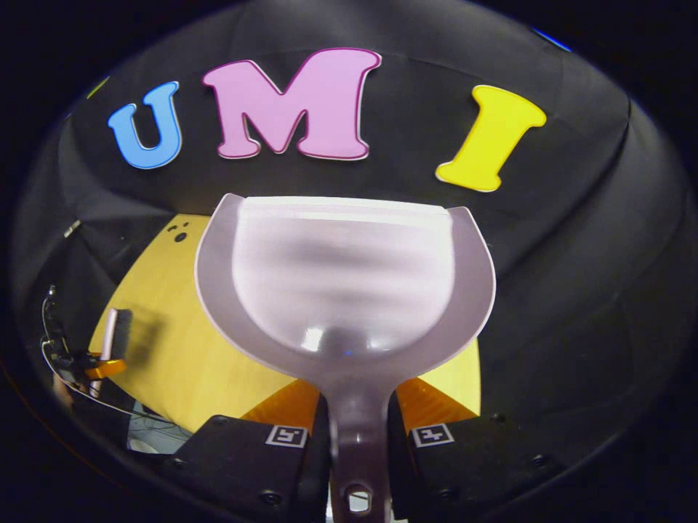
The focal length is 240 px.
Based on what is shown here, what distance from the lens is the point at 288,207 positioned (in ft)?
0.559

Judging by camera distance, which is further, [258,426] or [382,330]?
[382,330]

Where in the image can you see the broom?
(117, 333)

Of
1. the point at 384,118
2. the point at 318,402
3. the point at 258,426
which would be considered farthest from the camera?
the point at 384,118

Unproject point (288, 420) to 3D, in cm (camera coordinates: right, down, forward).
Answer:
(-2.6, 7.4, 7.2)

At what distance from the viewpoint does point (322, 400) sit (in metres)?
0.092

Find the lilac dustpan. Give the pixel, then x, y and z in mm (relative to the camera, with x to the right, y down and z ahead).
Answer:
[345, 282], at (-3, 16, 157)

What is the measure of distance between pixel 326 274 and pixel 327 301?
0.021 metres

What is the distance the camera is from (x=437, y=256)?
0.163 metres

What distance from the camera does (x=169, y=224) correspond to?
2.063ft

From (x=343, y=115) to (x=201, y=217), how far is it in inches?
25.28

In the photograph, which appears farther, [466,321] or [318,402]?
[466,321]

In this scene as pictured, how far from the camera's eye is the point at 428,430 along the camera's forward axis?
0.190 ft

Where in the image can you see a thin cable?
(43, 350)

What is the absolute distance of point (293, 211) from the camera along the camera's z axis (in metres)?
0.170

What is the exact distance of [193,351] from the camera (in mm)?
359

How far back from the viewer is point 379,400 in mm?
94

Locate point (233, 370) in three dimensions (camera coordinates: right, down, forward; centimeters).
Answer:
(-22.5, 23.6, 36.4)

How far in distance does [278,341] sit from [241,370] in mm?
333

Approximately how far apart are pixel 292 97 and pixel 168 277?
22.12 inches
